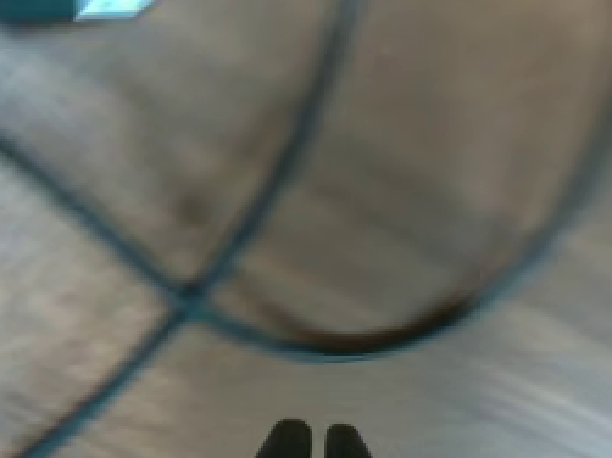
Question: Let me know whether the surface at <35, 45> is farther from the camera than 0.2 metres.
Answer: nope

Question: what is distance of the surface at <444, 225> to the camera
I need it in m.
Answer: 0.174 metres

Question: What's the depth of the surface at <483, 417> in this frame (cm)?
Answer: 18.4 centimetres

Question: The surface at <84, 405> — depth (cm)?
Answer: 16.0 centimetres

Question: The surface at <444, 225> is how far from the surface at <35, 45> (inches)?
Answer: 3.6 inches

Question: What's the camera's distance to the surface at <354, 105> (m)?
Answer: 0.164 metres

